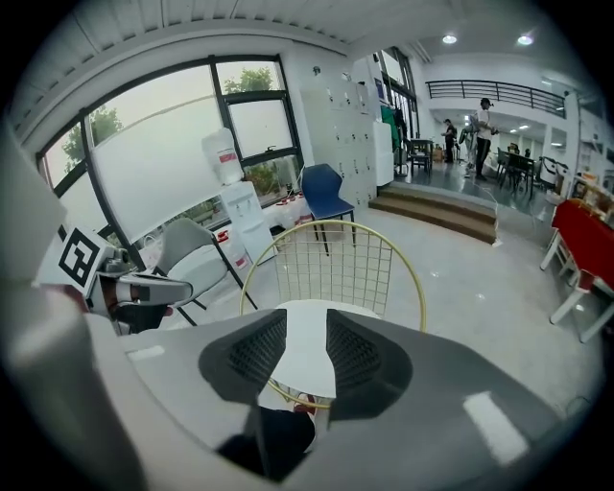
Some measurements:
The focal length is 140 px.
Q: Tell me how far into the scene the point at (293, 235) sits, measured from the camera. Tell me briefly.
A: Depth: 1.74 metres.
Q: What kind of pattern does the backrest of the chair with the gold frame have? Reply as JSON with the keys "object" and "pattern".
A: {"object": "gold-framed chair backrest", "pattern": "wire grid"}
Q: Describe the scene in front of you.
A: You are in a bright indoor space with a pale, shiny floor and large windows along the left side. Several chairs stand around, a water dispenser is near the windows, and a table with a red cover is on the right. In the background, steps lead up to a raised area with dark furniture and a few people.
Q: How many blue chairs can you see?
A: One blue chair
